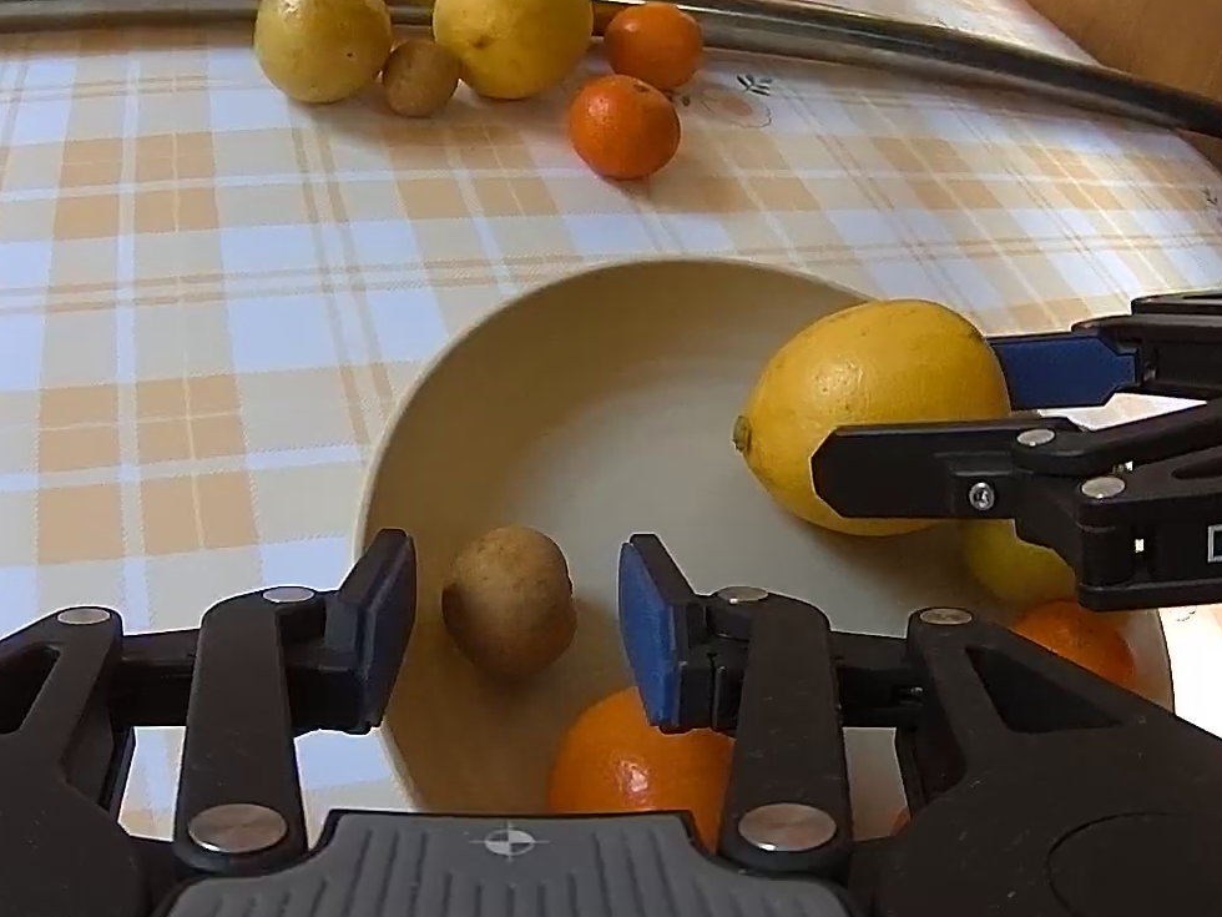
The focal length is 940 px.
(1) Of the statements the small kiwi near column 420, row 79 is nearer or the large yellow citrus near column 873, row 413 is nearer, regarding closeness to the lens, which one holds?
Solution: the large yellow citrus is nearer
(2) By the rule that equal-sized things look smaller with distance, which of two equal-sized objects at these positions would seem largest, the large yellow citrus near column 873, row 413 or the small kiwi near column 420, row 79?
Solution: the large yellow citrus
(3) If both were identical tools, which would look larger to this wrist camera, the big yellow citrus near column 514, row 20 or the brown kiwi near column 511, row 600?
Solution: the brown kiwi
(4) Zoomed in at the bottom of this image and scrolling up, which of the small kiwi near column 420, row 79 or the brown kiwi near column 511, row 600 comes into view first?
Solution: the brown kiwi
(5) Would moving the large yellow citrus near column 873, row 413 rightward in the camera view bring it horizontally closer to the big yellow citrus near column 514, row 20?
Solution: no
